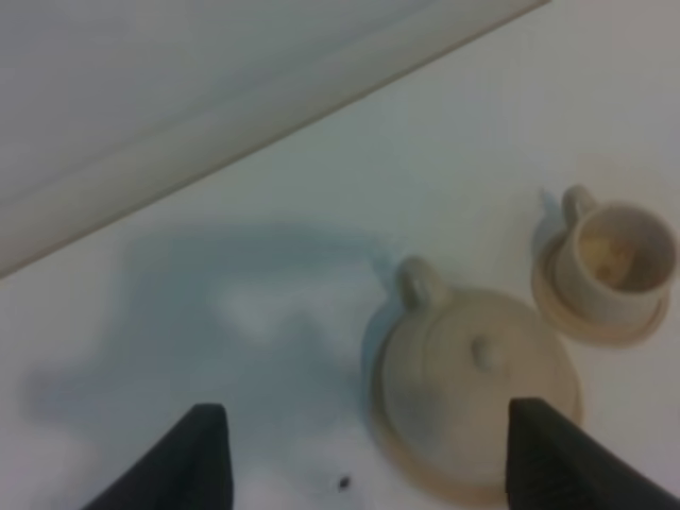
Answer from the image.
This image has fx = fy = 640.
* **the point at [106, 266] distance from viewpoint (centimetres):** 38.0
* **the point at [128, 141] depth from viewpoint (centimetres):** 39.3
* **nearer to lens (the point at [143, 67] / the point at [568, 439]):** point at [568, 439]
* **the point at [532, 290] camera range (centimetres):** 36.9
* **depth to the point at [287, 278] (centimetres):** 37.6
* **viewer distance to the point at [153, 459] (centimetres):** 9.6
